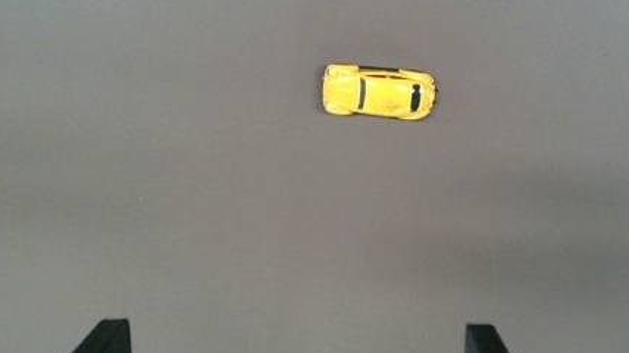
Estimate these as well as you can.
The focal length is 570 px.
### Tell me how far into the scene the yellow beetle car at 371,90 sits, measured from the camera.
Options: 519 millimeters | 860 millimeters | 313 millimeters
519 millimeters

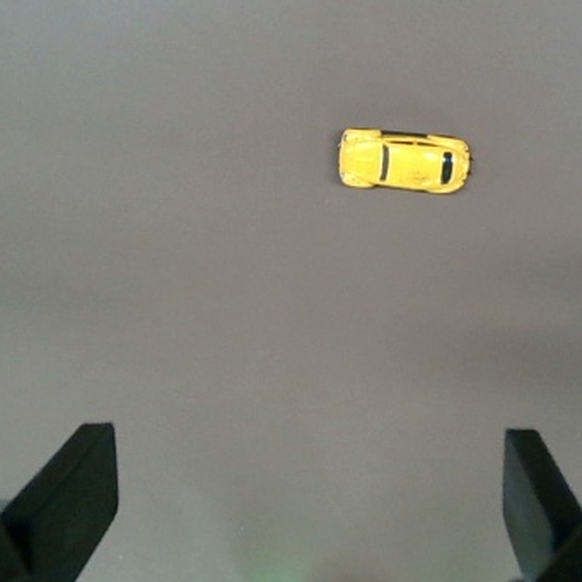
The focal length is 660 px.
### Tell me how far into the scene the yellow beetle car at 432,164 sits, measured from the camera.
Options: 1004 millimeters | 520 millimeters | 270 millimeters | 1938 millimeters
520 millimeters

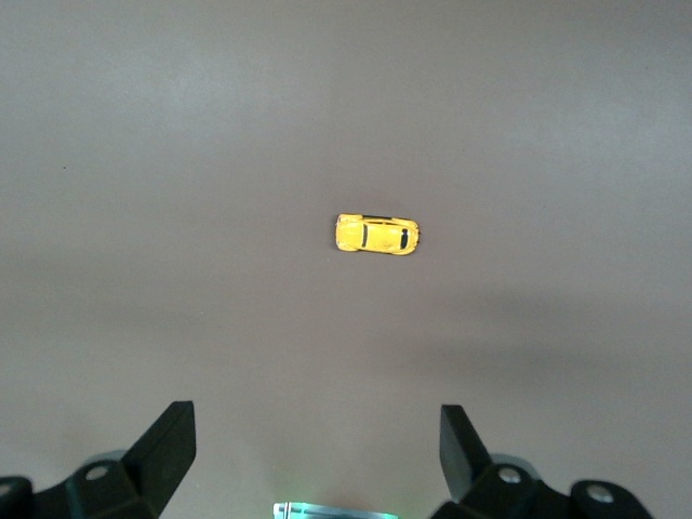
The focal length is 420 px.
### Tell me how far into the scene the yellow beetle car at 385,235 sits, measured from the camera.
Options: 291 millimeters | 519 millimeters | 928 millimeters | 1658 millimeters
519 millimeters

